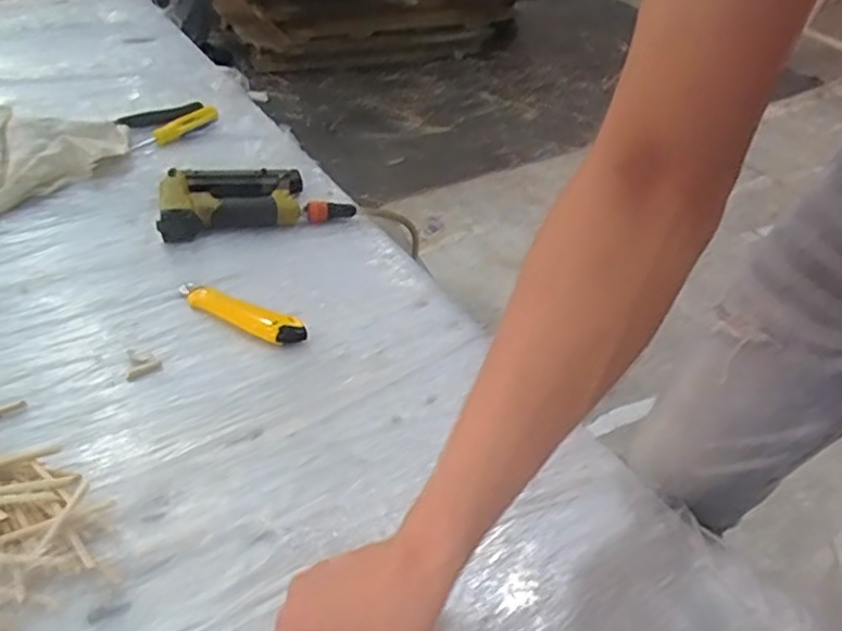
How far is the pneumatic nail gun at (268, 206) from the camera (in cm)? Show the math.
Endpoints: (158, 206), (356, 206)
Actual size: about 26.2 cm
Apparent size = 356 - 158 = 198 px
Focal length: about 680 px
Depth = focal length * actual size / apparent size = 680 * 26.2 / 198 = 90.0 cm
